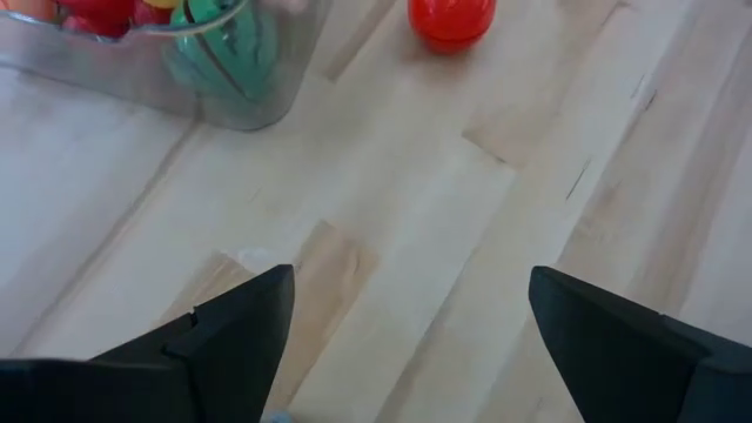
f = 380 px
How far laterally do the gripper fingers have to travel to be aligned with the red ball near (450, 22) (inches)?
Right 1.3 in
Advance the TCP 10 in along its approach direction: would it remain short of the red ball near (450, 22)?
No
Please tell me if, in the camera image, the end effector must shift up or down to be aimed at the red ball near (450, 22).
Up
